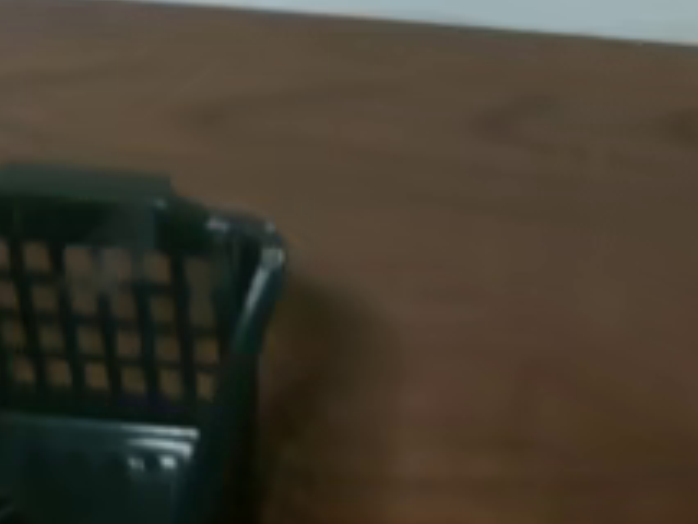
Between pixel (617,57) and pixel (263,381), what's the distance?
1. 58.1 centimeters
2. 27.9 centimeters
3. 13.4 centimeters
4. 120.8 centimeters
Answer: 2.
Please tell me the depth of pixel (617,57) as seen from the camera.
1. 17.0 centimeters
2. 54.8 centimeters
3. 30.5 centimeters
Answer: 2.
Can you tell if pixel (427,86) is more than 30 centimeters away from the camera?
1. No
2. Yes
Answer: 2.
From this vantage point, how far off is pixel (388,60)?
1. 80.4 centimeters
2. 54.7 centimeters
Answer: 2.
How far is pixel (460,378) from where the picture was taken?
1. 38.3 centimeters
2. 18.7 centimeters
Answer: 1.
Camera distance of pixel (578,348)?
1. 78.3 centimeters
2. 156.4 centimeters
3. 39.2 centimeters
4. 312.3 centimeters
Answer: 3.
